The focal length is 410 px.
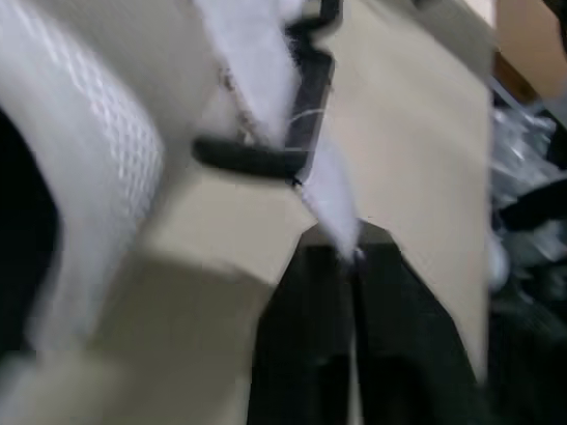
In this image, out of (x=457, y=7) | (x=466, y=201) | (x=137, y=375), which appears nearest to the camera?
(x=137, y=375)

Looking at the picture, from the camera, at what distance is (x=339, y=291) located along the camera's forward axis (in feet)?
0.22

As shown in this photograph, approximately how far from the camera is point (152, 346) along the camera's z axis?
10.2 centimetres

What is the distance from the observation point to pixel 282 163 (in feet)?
0.21

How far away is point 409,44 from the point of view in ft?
0.71

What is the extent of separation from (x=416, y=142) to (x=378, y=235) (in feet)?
0.41

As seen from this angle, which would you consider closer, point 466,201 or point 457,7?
point 466,201

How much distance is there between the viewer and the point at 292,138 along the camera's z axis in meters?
0.07

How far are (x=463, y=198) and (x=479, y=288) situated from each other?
0.144 feet

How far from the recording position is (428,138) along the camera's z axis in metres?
0.19

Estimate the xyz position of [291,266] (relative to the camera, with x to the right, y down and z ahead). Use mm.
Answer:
(2, 10, 73)

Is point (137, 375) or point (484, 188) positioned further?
point (484, 188)

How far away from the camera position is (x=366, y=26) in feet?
0.67

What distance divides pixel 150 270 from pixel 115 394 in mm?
30

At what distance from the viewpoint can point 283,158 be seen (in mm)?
64

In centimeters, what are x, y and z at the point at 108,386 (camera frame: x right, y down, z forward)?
(-4.0, 3.9, 9.5)

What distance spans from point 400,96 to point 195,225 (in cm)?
12.8
